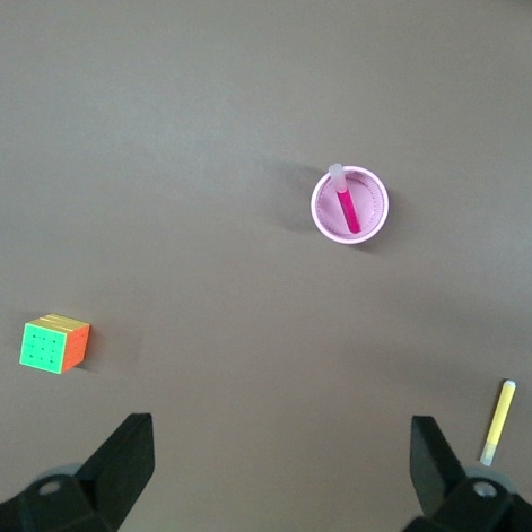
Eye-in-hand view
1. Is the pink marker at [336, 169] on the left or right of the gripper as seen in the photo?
right
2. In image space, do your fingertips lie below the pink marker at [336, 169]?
yes
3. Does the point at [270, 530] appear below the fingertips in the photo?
yes
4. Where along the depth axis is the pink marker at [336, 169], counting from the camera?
49 centimetres
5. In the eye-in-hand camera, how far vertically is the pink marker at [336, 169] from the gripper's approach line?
up by 15 centimetres
